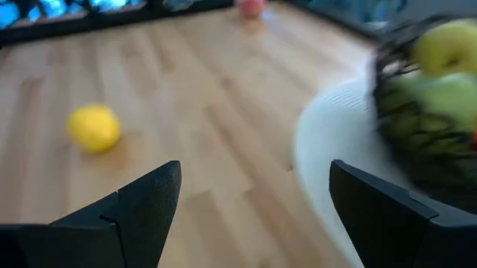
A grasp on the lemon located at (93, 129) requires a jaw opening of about 53mm.
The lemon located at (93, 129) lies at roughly 277mm from the camera.
